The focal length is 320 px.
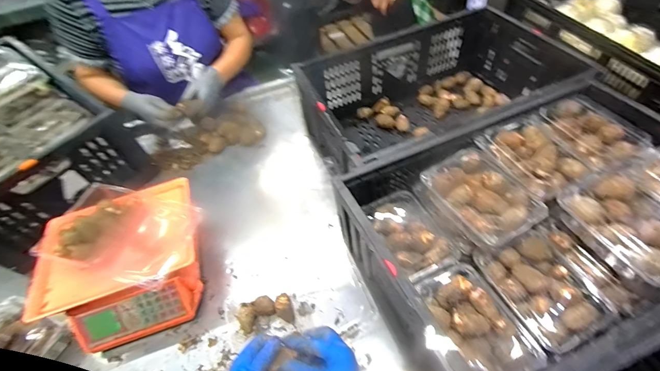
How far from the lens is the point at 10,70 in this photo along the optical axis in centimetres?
81.2

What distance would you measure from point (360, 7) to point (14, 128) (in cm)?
238.7

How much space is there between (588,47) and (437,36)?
1.251 ft

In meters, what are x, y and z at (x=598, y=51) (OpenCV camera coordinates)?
(0.678, -0.337, 0.798)

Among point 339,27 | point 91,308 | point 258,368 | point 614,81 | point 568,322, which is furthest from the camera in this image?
point 339,27

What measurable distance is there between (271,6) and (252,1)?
13.3 cm

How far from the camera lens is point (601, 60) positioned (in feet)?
2.55

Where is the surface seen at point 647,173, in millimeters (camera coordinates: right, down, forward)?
(518, -19, 509)

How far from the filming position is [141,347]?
622mm

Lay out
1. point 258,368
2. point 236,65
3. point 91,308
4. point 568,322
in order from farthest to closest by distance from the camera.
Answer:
point 236,65
point 91,308
point 568,322
point 258,368

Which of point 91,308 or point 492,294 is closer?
point 492,294

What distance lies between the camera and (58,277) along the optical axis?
1.934 feet

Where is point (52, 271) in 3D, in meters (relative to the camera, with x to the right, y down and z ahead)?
(-0.503, 0.157, 0.593)

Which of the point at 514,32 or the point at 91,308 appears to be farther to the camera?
the point at 514,32

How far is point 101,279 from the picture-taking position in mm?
585

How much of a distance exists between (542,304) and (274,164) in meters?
0.69

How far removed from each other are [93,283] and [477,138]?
0.75 metres

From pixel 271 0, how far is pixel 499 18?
201.3 cm

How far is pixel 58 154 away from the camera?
2.309ft

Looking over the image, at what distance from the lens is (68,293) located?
58.4cm

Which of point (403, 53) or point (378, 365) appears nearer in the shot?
point (378, 365)

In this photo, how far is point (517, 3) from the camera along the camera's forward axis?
1.01 m

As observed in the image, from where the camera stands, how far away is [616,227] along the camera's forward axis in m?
0.47
